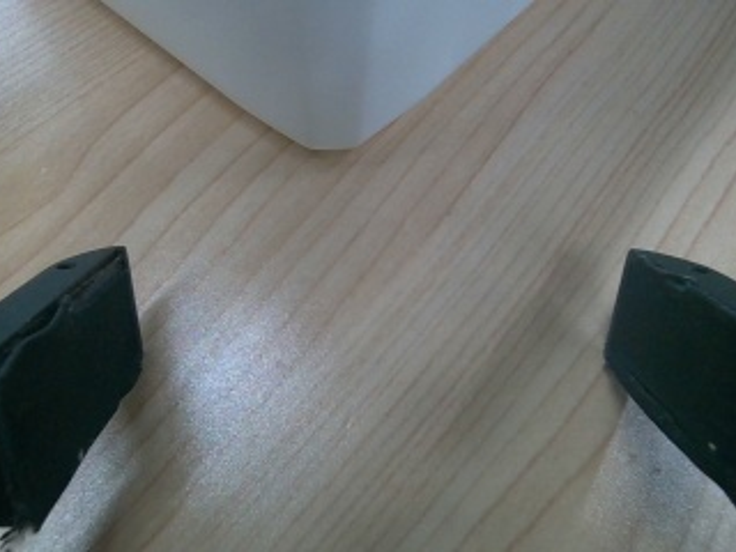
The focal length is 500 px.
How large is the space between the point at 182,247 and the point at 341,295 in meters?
0.036

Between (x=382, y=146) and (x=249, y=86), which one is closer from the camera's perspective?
(x=249, y=86)

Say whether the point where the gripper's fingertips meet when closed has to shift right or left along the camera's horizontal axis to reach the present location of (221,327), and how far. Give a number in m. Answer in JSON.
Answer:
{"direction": "left", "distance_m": 0.034}

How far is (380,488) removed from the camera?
9.1 cm

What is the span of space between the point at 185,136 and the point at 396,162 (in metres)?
0.052

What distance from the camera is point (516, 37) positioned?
13.9 cm

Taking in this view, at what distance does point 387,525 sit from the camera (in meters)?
0.089

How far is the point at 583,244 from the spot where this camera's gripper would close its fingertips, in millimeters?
46

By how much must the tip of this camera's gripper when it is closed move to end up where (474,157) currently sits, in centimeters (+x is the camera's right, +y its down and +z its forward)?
(2.1, -3.5, 0.9)

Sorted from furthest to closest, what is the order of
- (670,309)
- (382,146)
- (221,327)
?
(382,146) → (221,327) → (670,309)

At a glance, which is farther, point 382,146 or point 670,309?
point 382,146

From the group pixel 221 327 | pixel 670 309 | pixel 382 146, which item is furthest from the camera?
pixel 382 146

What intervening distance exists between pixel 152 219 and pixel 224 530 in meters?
0.066

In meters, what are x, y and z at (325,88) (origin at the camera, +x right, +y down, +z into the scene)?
(-0.008, -0.032, 0.086)

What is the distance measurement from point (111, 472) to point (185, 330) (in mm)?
29

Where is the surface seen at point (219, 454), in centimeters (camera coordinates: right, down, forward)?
(-2.8, 3.3, 9.1)

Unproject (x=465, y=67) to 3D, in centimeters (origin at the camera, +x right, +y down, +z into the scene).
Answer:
(2.6, -5.5, 13.3)

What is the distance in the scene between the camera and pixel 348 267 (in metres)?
0.108

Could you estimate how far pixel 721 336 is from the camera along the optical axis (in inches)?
2.76

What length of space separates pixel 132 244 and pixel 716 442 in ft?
0.362

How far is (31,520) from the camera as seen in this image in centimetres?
5.9

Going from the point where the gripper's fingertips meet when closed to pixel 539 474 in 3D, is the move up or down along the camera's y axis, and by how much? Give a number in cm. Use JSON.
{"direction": "down", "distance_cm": 3.1}

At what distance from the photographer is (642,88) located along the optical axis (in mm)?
135

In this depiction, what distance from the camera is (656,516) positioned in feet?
0.308

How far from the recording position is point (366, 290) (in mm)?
106

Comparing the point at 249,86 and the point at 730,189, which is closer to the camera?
the point at 249,86

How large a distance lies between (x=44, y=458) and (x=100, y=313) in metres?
0.021
